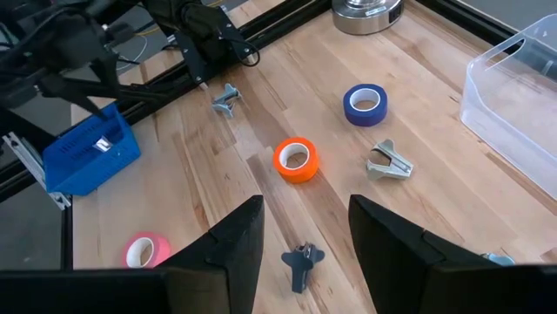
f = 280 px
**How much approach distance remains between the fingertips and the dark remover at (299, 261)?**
Around 0.153 metres forward.

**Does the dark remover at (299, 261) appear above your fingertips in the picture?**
No.

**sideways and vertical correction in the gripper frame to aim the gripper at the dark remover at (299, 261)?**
You'd move 0.006 metres right and 0.158 metres down.

